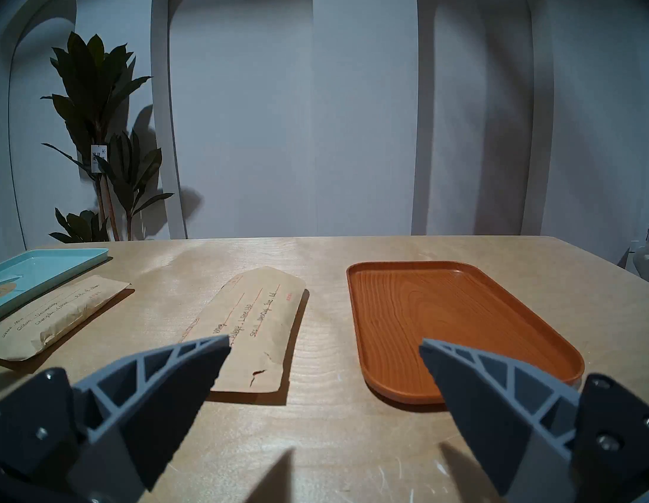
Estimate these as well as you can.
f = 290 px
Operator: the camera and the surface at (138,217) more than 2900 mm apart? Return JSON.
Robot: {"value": false}
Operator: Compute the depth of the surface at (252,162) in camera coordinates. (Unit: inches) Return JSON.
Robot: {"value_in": 62.4}
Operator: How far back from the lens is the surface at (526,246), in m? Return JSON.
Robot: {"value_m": 0.493}
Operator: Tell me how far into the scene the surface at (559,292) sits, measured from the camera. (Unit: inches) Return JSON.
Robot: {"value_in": 12.3}
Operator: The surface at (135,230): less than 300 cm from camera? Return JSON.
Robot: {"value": true}
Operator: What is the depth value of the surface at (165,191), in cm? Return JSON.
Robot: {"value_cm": 145.1}
